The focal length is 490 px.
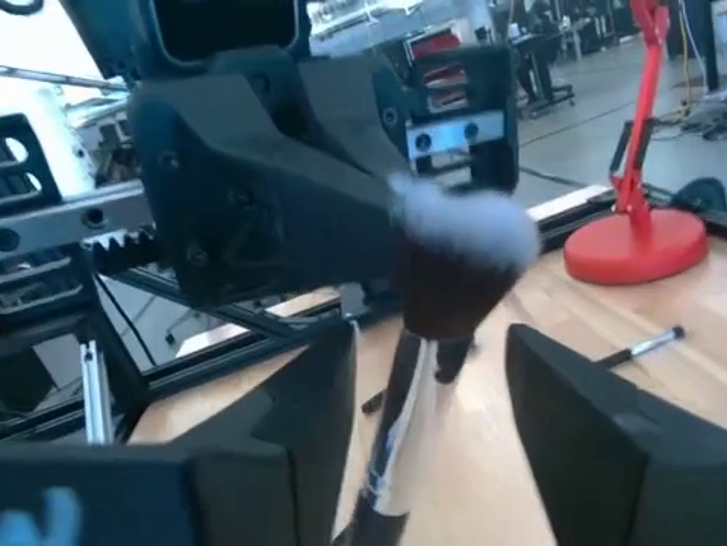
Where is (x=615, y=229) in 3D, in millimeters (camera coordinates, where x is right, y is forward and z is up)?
(338, 647, 58)

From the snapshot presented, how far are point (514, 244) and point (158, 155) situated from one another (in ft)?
0.292

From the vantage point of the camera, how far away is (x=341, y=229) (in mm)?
114

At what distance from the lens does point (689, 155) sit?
3.596m

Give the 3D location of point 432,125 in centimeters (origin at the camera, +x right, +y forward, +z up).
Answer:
(2.5, 18.1, 5.4)

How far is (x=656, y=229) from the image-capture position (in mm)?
610

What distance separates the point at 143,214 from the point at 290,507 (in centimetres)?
9.9

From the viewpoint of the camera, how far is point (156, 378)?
0.747 meters

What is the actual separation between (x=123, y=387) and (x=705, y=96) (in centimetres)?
460.7

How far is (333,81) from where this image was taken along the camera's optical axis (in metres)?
0.160

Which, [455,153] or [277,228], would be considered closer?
[277,228]

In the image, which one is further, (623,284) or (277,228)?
(623,284)

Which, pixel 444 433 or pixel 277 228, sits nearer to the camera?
pixel 277 228

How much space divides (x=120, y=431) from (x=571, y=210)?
71.9 centimetres

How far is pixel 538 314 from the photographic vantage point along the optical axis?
1.930 feet

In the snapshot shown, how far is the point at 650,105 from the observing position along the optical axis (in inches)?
23.02

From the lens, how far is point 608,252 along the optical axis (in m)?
0.600

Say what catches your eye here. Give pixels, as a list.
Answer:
- dark handle (385, 442)
